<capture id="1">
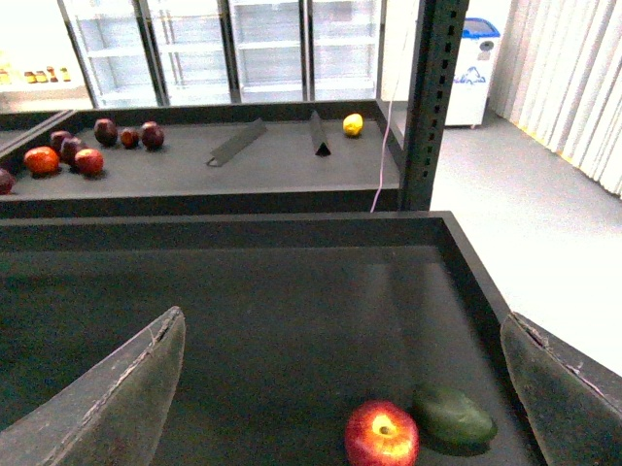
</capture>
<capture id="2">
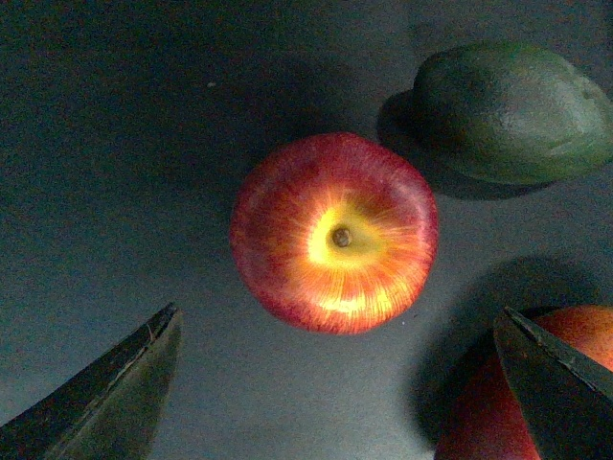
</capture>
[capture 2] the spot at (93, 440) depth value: 6.4 centimeters
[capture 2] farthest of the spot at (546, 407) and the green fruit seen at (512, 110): The green fruit seen at (512, 110)
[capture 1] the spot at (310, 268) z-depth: 76.1 centimeters
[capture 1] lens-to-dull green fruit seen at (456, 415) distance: 44.4 centimeters
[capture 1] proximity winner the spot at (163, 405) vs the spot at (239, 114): The spot at (163, 405)
